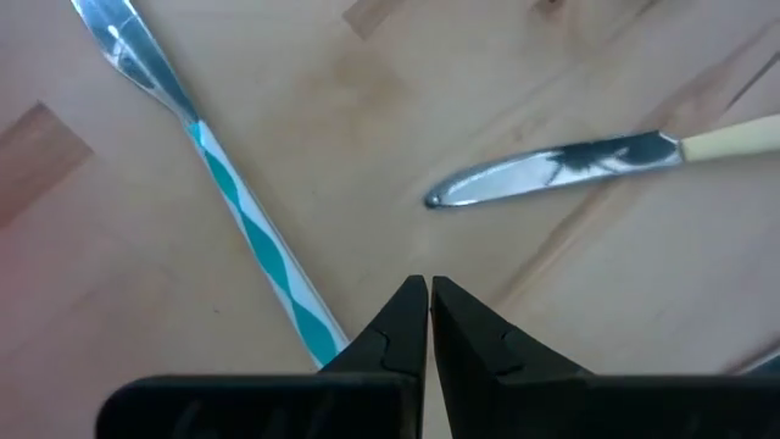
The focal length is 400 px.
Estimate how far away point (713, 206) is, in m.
0.169
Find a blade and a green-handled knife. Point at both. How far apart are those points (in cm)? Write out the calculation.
Blade: at (558, 166), depth ≈ 15.6 cm
Green-handled knife: at (112, 18), depth ≈ 13.1 cm
Offset across the image ≈ 16.6 cm
Depth offset = 15.6 - 13.1 = 2.5 cm
Distance = sqrt(offset across the image^2 + depth offset^2) = sqrt(16.6^2 + 2.5^2) = 16.8 cm
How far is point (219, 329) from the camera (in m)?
0.146
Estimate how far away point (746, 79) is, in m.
0.165
